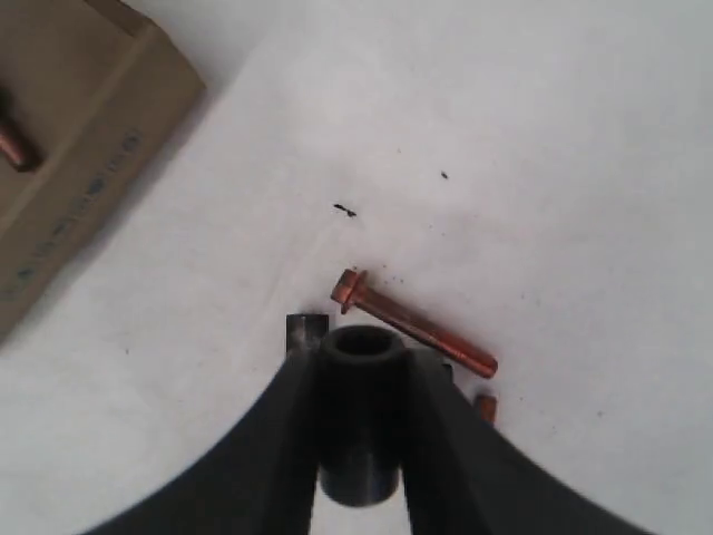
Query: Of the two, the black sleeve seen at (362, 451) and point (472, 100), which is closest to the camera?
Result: black sleeve seen at (362, 451)
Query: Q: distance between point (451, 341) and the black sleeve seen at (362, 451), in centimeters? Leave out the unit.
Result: 13.5
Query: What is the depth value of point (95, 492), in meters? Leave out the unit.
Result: 0.231
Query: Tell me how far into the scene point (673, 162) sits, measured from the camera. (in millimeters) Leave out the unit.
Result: 258
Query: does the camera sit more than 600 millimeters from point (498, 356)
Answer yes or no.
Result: no
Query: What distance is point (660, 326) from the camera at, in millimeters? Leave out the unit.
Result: 247
